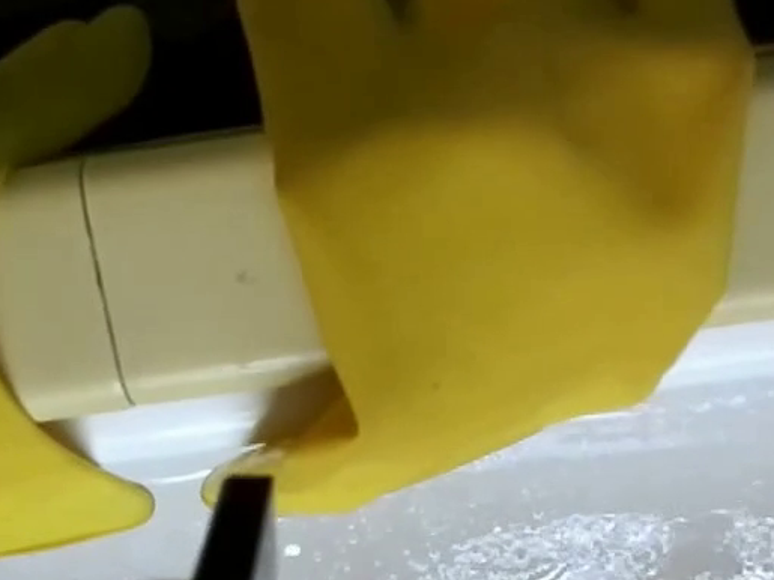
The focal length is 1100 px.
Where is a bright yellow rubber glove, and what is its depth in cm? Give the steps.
Pixel: (507, 105)
Edges: (277, 182), (735, 184)
Size in pixels = √((735 - 277)² + (184 - 182)²) = 458 px
Physical size ≈ 8.8 cm
Distance from the camera = focal length × physical size / size in pixels = 1100 × 8.8 / 458 = 21.1 cm
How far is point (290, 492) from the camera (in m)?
0.247
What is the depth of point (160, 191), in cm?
22.9
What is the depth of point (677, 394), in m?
0.428
